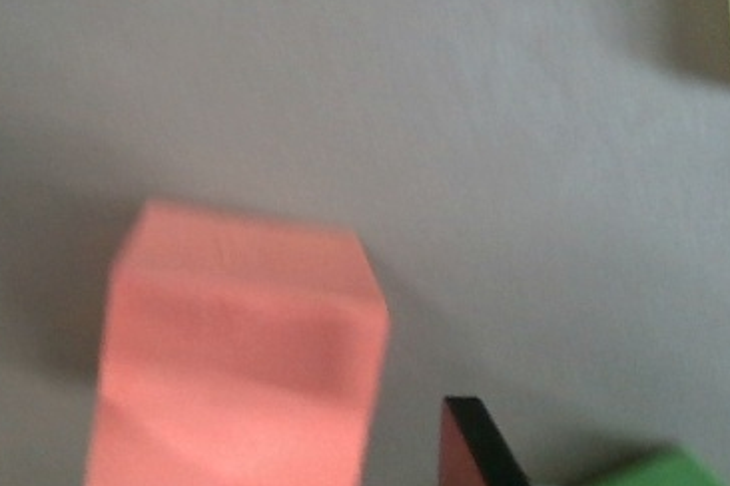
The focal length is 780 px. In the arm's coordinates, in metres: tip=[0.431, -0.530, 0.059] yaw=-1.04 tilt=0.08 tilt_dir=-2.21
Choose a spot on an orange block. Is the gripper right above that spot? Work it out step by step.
Orange block: at (232, 399)
Going straight down, the gripper lands at: (216, 417)
Offset right in the image ≈ 0.003 m
Offset up in the image ≈ 0.004 m
Image right, in the arm's axes = (cos(yaw), sin(yaw)) = (cos(-1.04), sin(-1.04)) = (0.506, -0.862)
Image up, in the arm's axes = (-sin(yaw), cos(yaw)) = (0.862, 0.506)
Move = offset right · image right + offset up · image up = 0.003 · (0.506, -0.862) + 0.004 · (0.862, 0.506) = (0.005, -0.001) m
New position = tip + move = (0.431, -0.530) + (0.005, -0.001) = (0.436, -0.531) m
Length of the move = √(0.005² + (-0.001)²) = 0.005 m
Lined up (within 0.02 m)? 0.005 < 0.02, so yes
